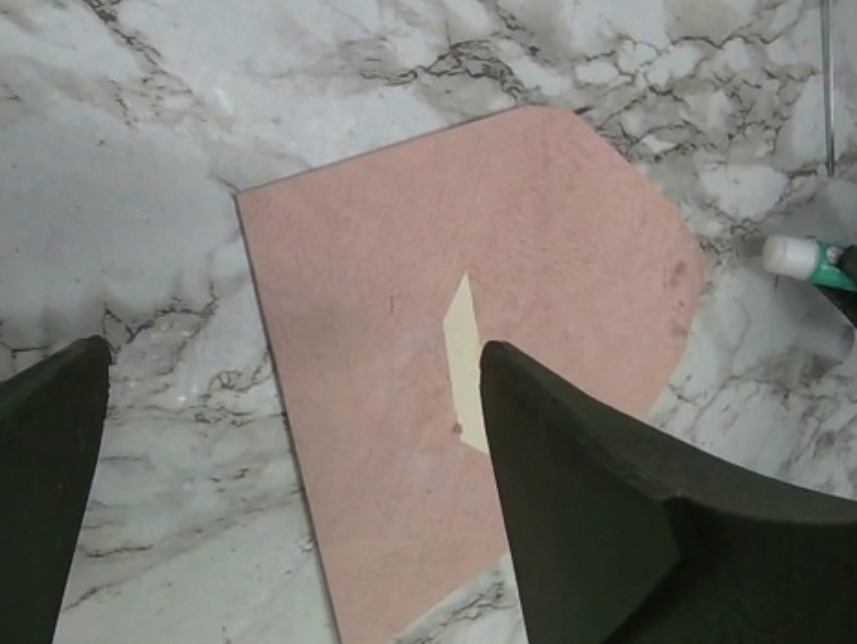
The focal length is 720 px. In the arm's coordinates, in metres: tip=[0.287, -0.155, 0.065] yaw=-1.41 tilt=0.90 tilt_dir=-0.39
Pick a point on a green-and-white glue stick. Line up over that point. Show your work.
Green-and-white glue stick: at (804, 258)
Going straight down, the gripper lands at: (193, 314)
Gap right in the picture ≈ 0.292 m
Gap up in the picture ≈ -0.004 m
Picture right, in the arm's axes = (cos(yaw), sin(yaw)) = (cos(-1.41), sin(-1.41)) = (0.160, -0.987)
Picture up, in the arm's axes = (-sin(yaw), cos(yaw)) = (0.987, 0.160)
Move = gap right · picture right + gap up · picture up = 0.292 · (0.160, -0.987) + (-0.004) · (0.987, 0.160) = (0.043, -0.289) m
Goal = tip + move = (0.287, -0.155) + (0.043, -0.289) = (0.330, -0.444) m
Length of the move = √(0.043² + (-0.289)²) = 0.292 m
Already lined up (within 0.02 m)? 0.292 ≥ 0.02, so no
